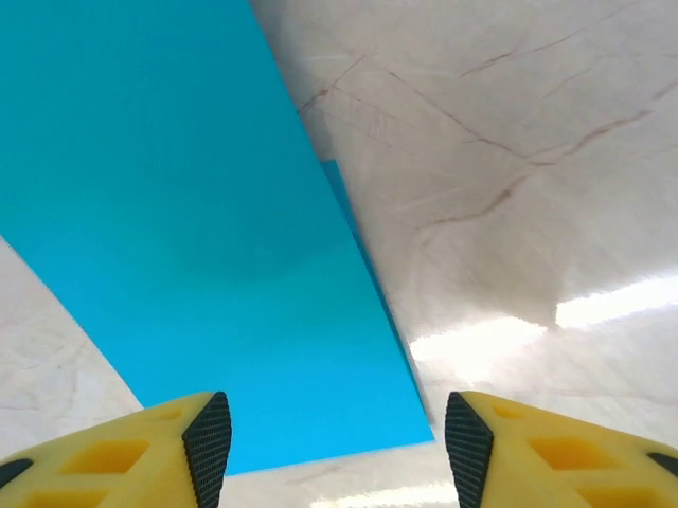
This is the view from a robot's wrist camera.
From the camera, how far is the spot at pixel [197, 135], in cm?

11.4 cm.

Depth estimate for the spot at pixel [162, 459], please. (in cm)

6.2 cm.

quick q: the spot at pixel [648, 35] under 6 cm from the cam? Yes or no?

No.

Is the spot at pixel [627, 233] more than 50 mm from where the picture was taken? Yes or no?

Yes.

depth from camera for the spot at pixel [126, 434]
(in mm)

70 mm.

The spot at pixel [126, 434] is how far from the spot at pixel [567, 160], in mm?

108 mm.

